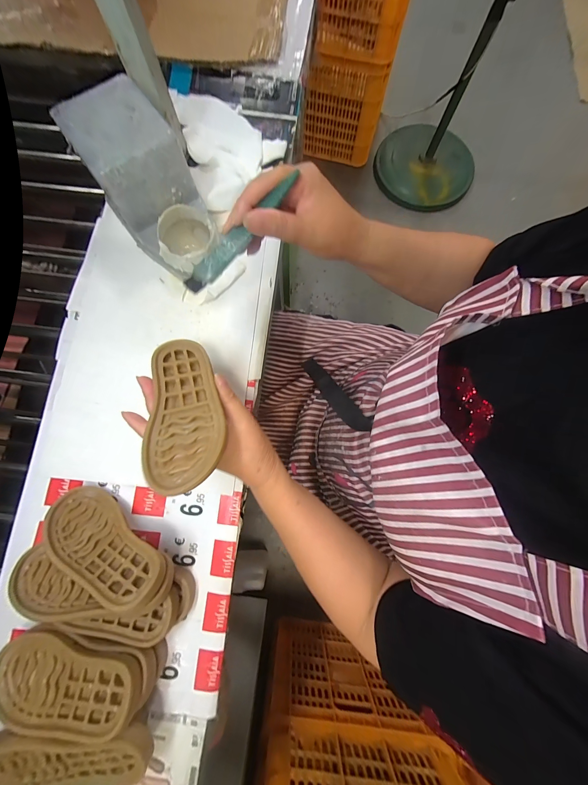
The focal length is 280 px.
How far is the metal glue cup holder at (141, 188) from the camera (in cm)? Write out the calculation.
Edge pixels: (77, 95), (192, 271)
Real size ≈ 25.9 cm
Size in pixels = √((192 − 77)² + (271 − 95)²) = 210 px
Depth = focal length × real size / size in pixels = 280 × 25.9 / 210 = 34.5 cm
